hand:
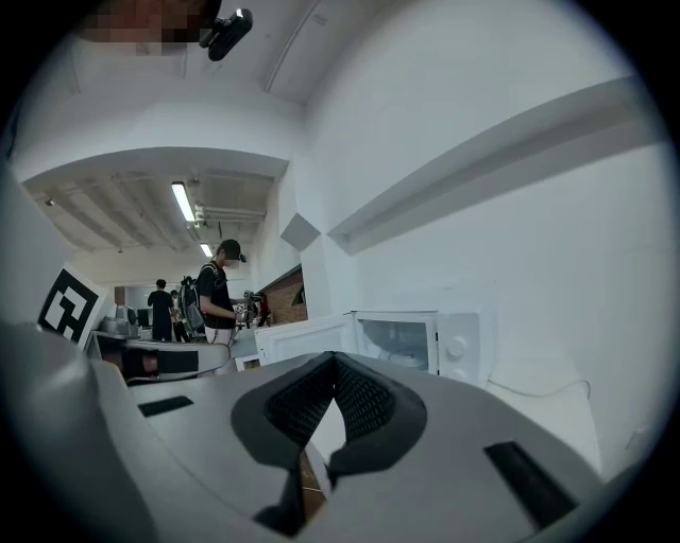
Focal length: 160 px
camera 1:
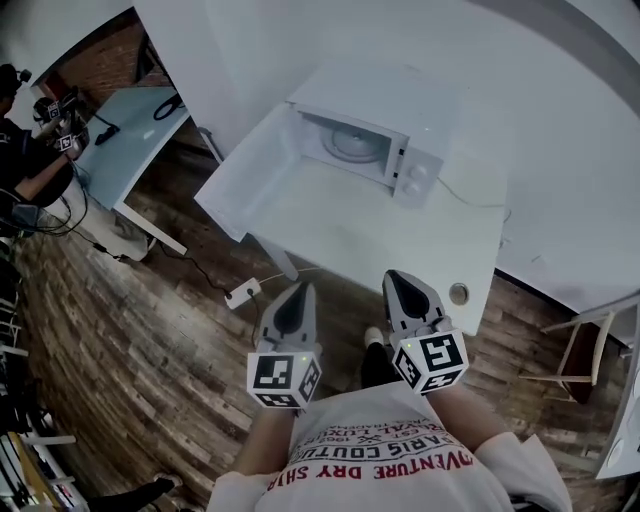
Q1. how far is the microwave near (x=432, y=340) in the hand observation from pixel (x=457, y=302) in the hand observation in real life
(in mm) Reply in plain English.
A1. In the real scene, pixel (x=457, y=302) in the hand observation and the microwave near (x=432, y=340) in the hand observation are separated by 314 millimetres, point to point.

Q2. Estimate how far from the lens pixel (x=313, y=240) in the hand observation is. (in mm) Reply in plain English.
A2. Pixel (x=313, y=240) in the hand observation has a depth from the camera of 1088 millimetres.

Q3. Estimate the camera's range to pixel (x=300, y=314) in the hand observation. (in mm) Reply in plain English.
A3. Pixel (x=300, y=314) in the hand observation has a depth from the camera of 1914 millimetres.

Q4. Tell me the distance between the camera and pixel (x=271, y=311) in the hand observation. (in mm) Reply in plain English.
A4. The picture puts pixel (x=271, y=311) in the hand observation at a depth of 3317 millimetres.

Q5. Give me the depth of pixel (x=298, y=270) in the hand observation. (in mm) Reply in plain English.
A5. Measured from the camera, pixel (x=298, y=270) in the hand observation is 1805 millimetres away.

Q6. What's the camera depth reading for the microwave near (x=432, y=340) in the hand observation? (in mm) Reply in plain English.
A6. Measured from the camera, the microwave near (x=432, y=340) in the hand observation is 342 millimetres away.

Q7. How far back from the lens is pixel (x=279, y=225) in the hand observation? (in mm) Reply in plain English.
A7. Pixel (x=279, y=225) in the hand observation sits 1240 millimetres from the camera.

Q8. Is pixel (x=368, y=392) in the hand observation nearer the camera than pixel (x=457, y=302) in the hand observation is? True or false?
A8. true

